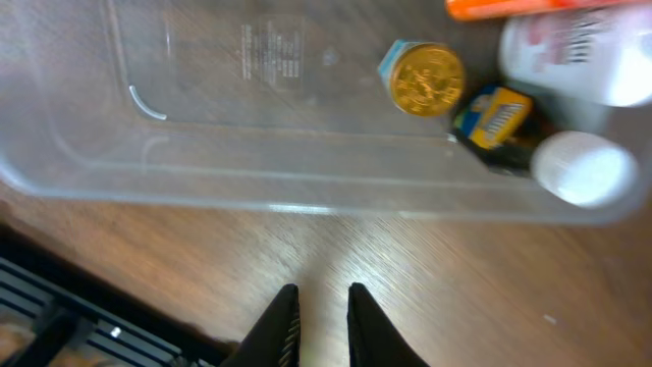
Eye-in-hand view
depth of the point at (495, 77)
around 238 mm
depth of the point at (203, 307)
around 331 mm
depth of the point at (75, 284)
around 304 mm
depth of the point at (446, 165)
around 268 mm
depth of the point at (323, 98)
around 244 mm
depth of the point at (114, 198)
around 278 mm
